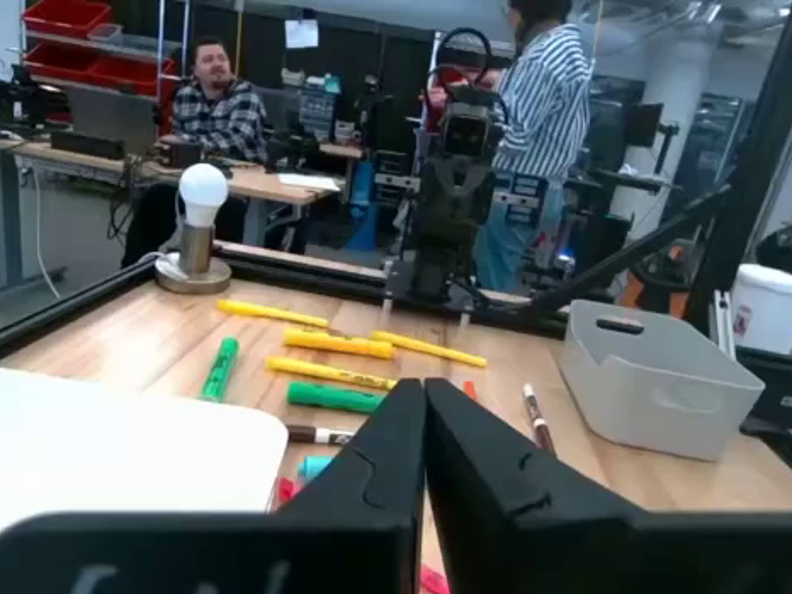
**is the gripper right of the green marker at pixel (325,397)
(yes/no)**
yes

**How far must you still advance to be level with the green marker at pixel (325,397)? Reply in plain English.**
The green marker at pixel (325,397) lies ahead of the gripper tips, along the gripper axis, by 34 cm.

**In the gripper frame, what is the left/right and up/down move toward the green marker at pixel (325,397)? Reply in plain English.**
The alignment correction needed for the green marker at pixel (325,397) in the gripper's frame is 6 cm to the left and 18 cm down.

